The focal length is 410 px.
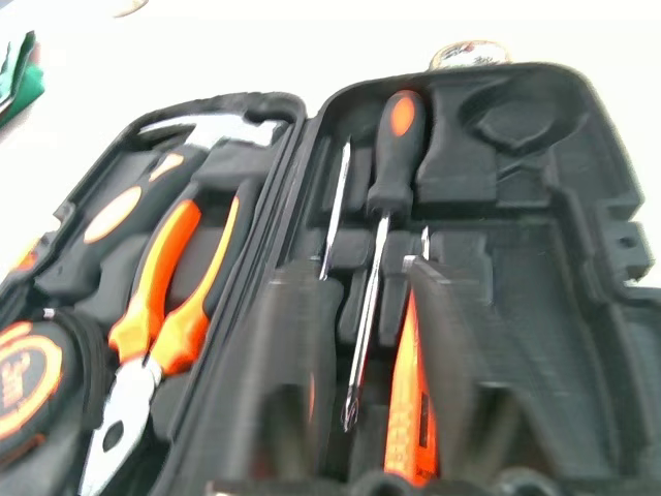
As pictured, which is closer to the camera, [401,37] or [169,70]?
[401,37]

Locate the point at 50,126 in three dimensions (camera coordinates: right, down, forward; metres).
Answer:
(-0.265, -0.116, 0.382)

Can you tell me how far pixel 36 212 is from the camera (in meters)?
0.295

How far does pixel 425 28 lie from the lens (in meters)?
0.316

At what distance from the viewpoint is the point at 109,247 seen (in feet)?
0.683

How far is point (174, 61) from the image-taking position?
1.322ft

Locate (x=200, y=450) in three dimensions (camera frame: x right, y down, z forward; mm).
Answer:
(-20, 31, 62)

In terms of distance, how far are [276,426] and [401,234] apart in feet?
0.388

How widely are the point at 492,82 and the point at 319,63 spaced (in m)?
0.153

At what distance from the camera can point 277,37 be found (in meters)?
0.374

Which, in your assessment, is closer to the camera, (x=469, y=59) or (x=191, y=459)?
(x=191, y=459)

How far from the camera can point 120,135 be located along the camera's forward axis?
0.896ft

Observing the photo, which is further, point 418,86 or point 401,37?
point 401,37

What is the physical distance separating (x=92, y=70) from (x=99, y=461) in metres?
0.443

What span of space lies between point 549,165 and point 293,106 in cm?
14.8

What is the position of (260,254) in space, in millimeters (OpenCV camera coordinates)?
(-30, 2, 179)

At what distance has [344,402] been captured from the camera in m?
0.142

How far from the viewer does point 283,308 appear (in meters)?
0.072

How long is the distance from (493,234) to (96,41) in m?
0.546

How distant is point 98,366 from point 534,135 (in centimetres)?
22.0

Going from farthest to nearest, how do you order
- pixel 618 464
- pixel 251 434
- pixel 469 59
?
pixel 469 59 → pixel 618 464 → pixel 251 434

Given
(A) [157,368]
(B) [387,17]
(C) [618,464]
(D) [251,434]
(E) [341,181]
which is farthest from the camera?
(B) [387,17]

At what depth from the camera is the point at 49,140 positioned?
0.366m
